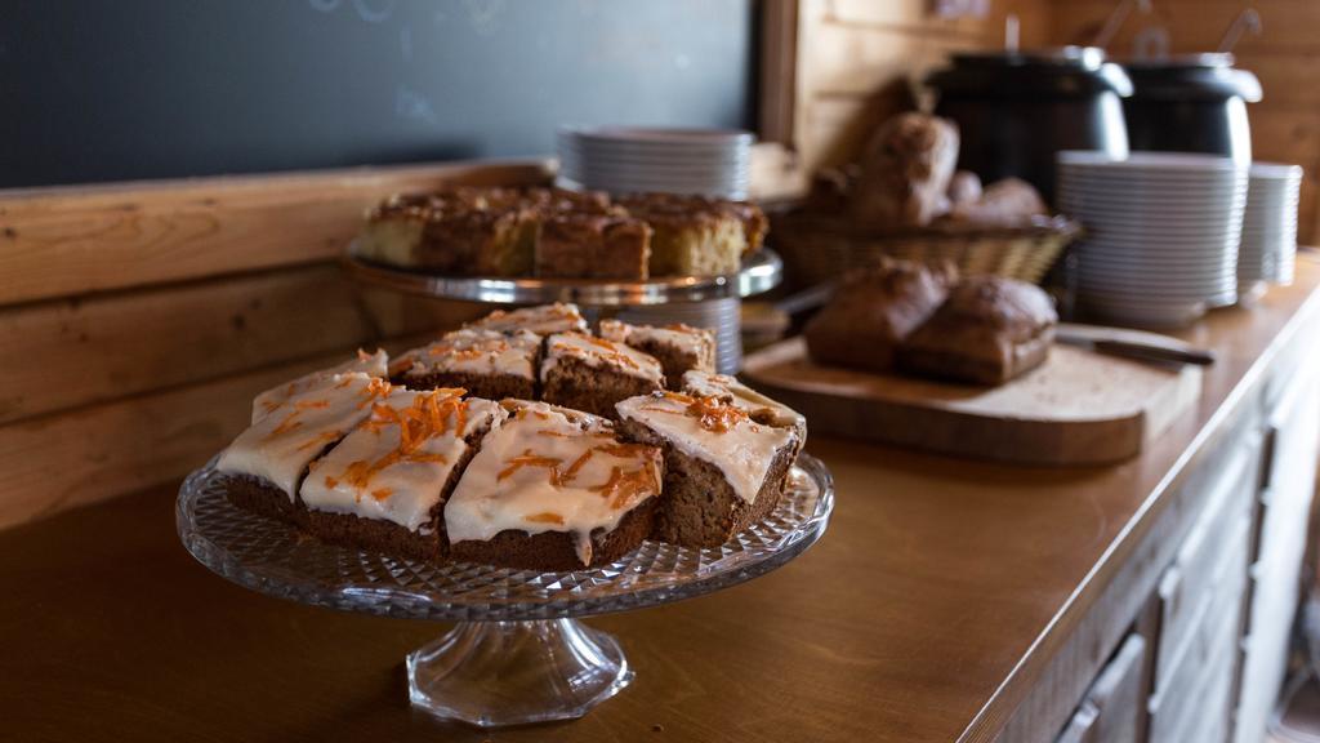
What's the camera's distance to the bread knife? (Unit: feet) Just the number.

5.8

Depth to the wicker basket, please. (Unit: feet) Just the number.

6.5

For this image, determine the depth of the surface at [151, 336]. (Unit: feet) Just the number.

4.8

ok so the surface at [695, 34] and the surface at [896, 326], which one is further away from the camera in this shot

surface at [695, 34]

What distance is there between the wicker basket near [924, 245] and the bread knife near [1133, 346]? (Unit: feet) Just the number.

1.0

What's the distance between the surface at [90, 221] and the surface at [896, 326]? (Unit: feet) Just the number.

2.4

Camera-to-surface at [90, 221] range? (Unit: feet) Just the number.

4.6

